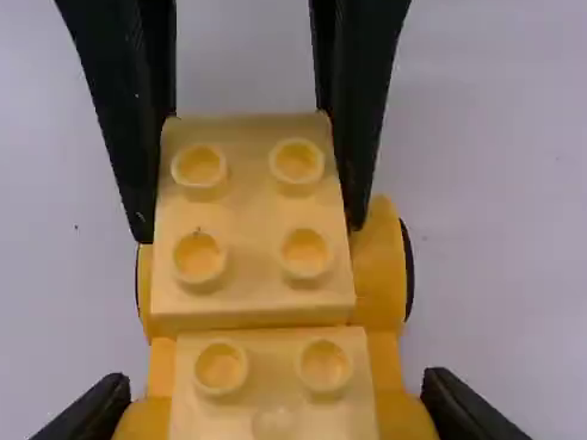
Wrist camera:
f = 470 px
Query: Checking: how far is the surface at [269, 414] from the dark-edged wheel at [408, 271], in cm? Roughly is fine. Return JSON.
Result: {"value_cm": 5}
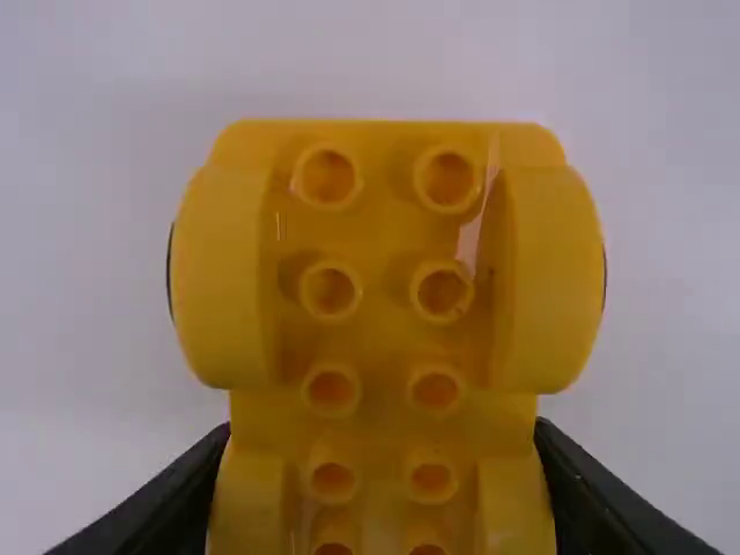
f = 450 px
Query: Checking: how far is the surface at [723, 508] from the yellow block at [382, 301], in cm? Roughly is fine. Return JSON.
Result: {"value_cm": 15}
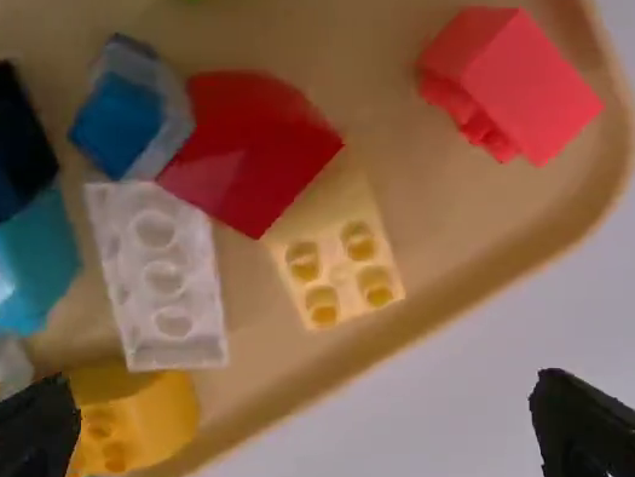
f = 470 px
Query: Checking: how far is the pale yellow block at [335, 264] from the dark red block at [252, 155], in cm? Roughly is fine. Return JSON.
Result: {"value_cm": 5}
